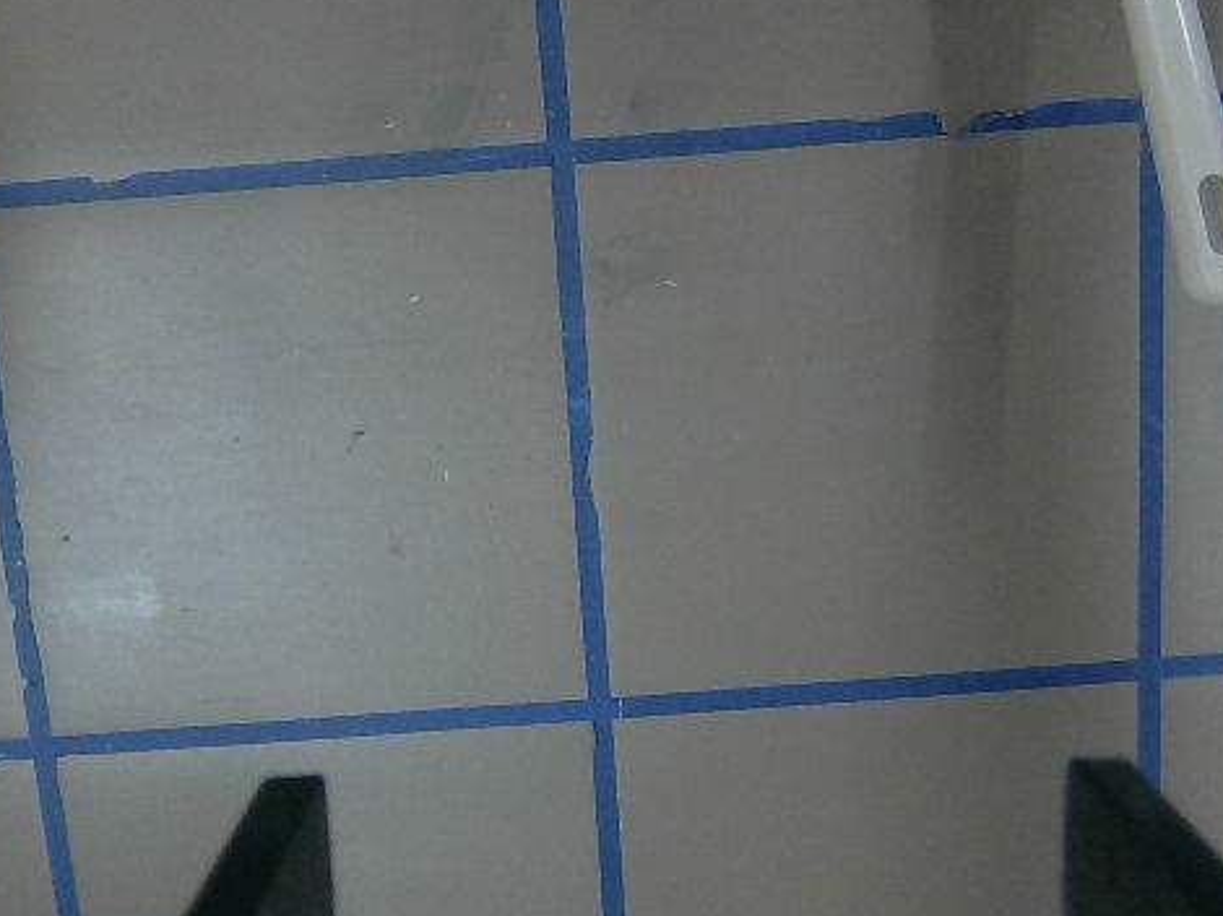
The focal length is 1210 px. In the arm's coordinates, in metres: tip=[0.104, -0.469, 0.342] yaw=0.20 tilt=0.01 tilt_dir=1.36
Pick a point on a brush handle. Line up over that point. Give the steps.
Brush handle: pixel (1208, 227)
Spot straight below the gripper: (631, 423)
Gap right in the image ≈ 0.195 m
Gap up in the image ≈ 0.076 m
Image right, in the arm's axes = (cos(yaw), sin(yaw)) = (cos(0.20), sin(0.20)) = (0.980, 0.199)
Image up, in the arm's axes = (-sin(yaw), cos(yaw)) = (-0.199, 0.980)
Move = gap right × image right + gap up × image up = 0.195 × (0.980, 0.199) + 0.076 × (-0.199, 0.980) = (0.176, 0.113) m
New position = tip + move = (0.104, -0.469) + (0.176, 0.113) = (0.280, -0.356) m
Length of the move = √(0.176² + 0.113²) = 0.209 m
Lined up before moving (within 0.02 m)? 0.209 ≥ 0.02, so no
